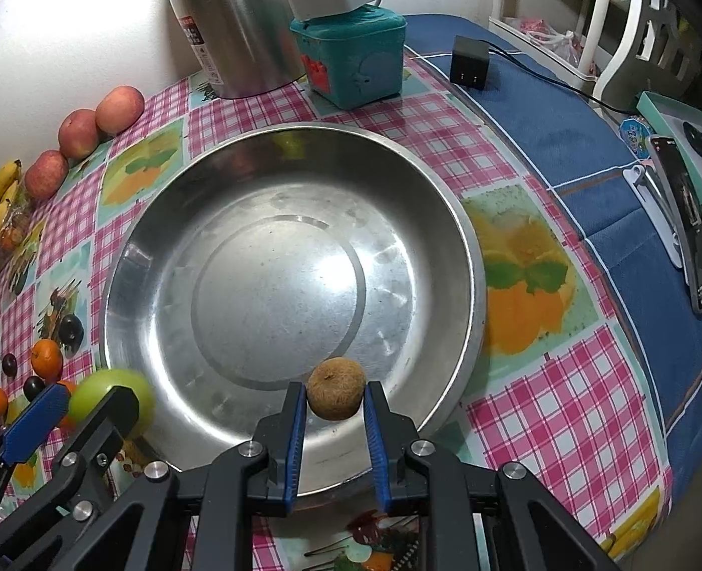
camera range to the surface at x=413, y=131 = 0.230 meters
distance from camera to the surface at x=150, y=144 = 0.268 meters
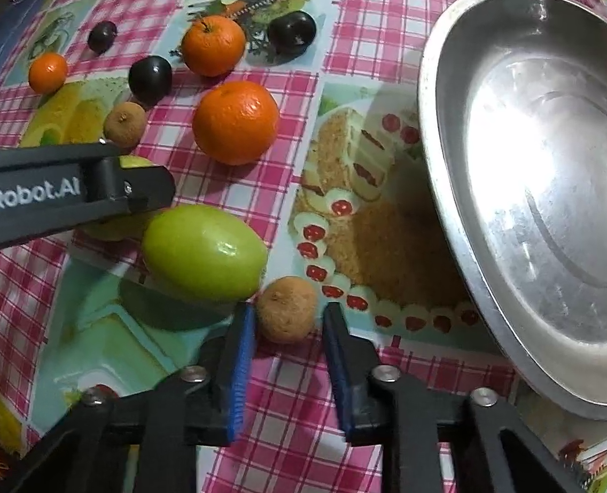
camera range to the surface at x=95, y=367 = 0.141 meters
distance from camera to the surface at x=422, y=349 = 0.128 meters
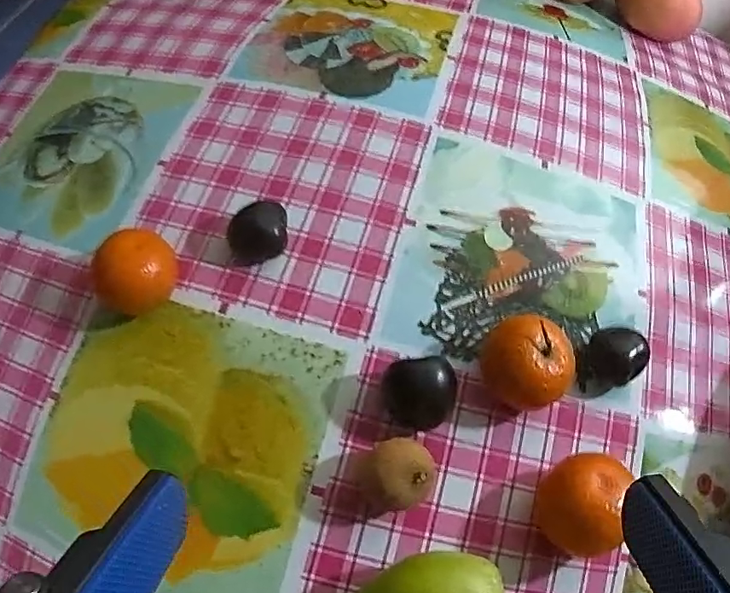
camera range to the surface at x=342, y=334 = 0.213 meters
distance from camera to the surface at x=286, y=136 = 0.257 meters
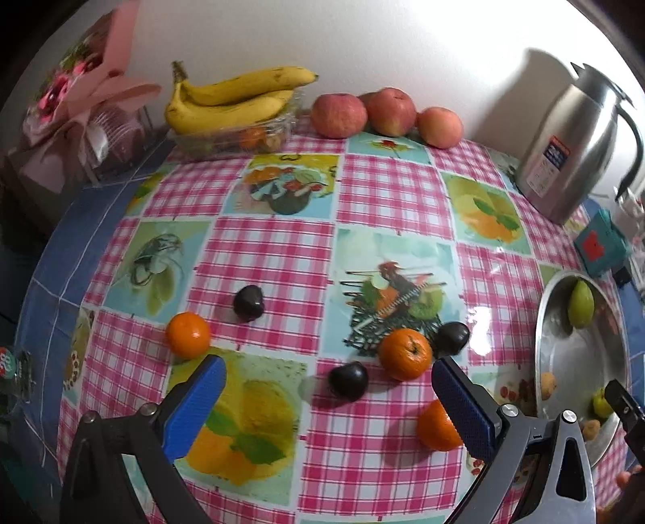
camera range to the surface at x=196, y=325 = 0.162 meters
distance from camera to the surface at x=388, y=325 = 0.190 meters
